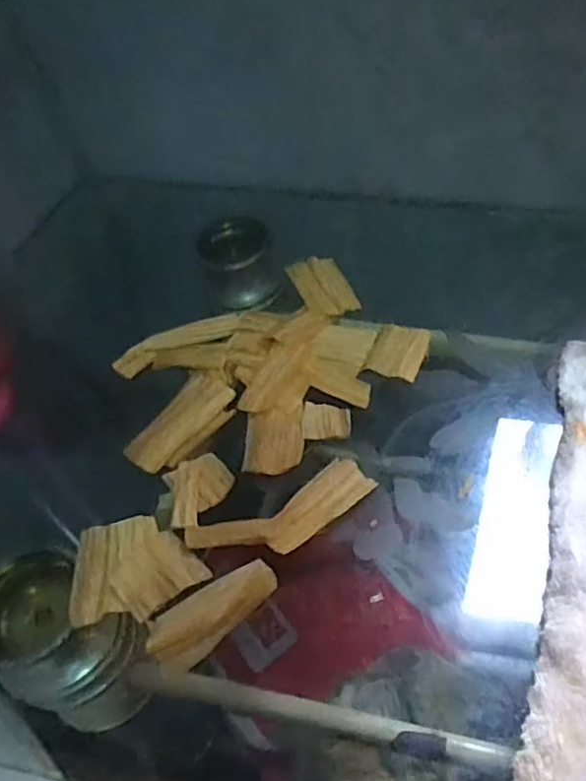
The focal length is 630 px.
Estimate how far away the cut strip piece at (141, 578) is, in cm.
36.2
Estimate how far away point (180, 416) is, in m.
0.423
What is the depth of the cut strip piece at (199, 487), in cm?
38.8
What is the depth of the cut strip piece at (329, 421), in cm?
42.3
